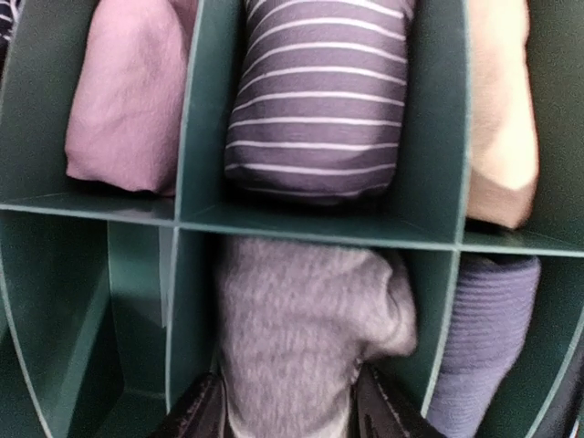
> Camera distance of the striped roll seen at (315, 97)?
Roughly 0.072 metres.
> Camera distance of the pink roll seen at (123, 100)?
Roughly 0.084 metres.
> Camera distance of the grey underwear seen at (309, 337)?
Roughly 0.067 metres.
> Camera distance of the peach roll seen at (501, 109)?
Roughly 0.076 metres.
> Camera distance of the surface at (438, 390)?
Roughly 0.079 metres.
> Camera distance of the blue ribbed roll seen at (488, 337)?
Roughly 0.075 metres.
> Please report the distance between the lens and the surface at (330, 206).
Approximately 0.084 metres.
